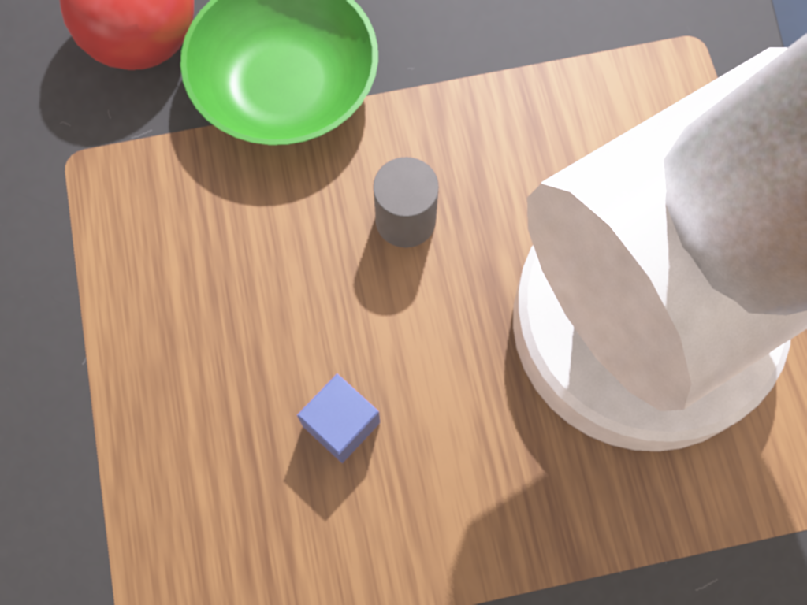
Does the cylinder at (406, 202) lie beyond 110 cm of the camera?
No
Is the bowl at (279, 66) or is the cube at (339, 417) the farther one from the camera? Use a full sentence.
Between the bowl at (279, 66) and the cube at (339, 417), the more distant from the lens is the bowl.
distance the point at (759, 385) and the cube at (339, 417)
Give it in cm. Use a full sentence.
The estimated distance from the cube at (339, 417) to the point at (759, 385) is 20.6 cm.
Taking 30 cm as the threshold, is the point at (414, 12) beyond it from the camera?
Yes
What is the distance between the camera and the point at (71, 6), in cm? Use a full sentence.
From the lens, the point at (71, 6) is about 51.9 cm away.
distance from camera to the point at (135, 34), in cm? Use a full sentence.
The camera is separated from the point at (135, 34) by 52.0 cm.
Give the depth of the point at (573, 384) relative to the camera. Give it in cm. Use a full sentence.
In this image, the depth of the point at (573, 384) is roughly 47.3 cm.
Looking at this photo, what's the depth of the point at (573, 358), in cm? Tell me briefly.
The camera depth at the point at (573, 358) is 47.7 cm.
